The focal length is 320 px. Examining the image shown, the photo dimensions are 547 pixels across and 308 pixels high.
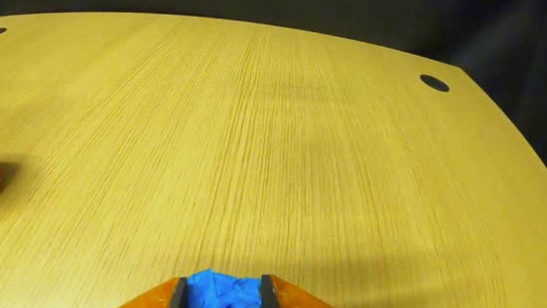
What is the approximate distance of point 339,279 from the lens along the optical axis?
0.183m

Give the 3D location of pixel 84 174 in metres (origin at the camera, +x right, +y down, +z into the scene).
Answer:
(-0.144, 0.019, 0.206)

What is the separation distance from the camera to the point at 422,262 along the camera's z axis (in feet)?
0.657

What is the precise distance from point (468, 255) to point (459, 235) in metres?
0.023

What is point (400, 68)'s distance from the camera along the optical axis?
507mm

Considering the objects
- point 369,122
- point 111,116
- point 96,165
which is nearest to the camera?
point 96,165

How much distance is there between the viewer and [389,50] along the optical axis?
1.915ft

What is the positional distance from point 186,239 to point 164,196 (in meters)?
0.043

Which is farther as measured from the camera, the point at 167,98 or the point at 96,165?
the point at 167,98

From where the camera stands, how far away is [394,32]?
1.844 ft

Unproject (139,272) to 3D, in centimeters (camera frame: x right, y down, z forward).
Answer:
(-7.7, 8.0, 15.9)

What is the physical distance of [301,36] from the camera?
54.4 cm

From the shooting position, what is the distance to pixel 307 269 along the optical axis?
0.606ft

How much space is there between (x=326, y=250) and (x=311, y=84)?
0.851 feet

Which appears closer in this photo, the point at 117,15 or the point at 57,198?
the point at 57,198

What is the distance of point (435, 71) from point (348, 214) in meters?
0.476

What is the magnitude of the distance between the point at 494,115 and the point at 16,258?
2.148 feet

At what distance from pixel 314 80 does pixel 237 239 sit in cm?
27.9

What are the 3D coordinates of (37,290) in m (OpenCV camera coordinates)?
(-0.135, 0.096, 0.127)

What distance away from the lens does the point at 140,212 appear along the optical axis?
0.632ft

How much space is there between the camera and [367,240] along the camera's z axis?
0.210 meters

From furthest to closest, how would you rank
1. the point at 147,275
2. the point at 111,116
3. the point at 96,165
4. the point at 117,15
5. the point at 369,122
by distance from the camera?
the point at 117,15 → the point at 369,122 → the point at 111,116 → the point at 96,165 → the point at 147,275

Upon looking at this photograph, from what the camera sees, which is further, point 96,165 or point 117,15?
point 117,15
